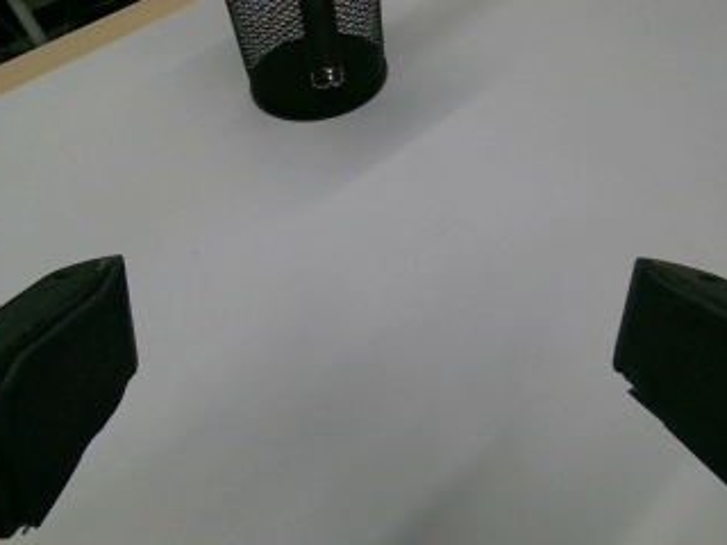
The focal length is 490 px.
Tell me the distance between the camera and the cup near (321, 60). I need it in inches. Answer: 9.7 inches from the camera.
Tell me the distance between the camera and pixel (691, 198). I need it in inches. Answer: 8.6 inches from the camera.
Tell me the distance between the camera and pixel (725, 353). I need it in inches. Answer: 2.9 inches from the camera.
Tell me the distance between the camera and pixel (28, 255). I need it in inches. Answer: 9.2 inches from the camera.
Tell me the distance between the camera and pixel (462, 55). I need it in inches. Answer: 11.7 inches from the camera.
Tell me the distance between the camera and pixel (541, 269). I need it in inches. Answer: 8.0 inches from the camera.
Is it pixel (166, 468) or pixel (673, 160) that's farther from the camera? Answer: Pixel (673, 160) is the more distant one.
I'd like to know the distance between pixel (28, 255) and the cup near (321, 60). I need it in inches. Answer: Just about 6.9 inches.
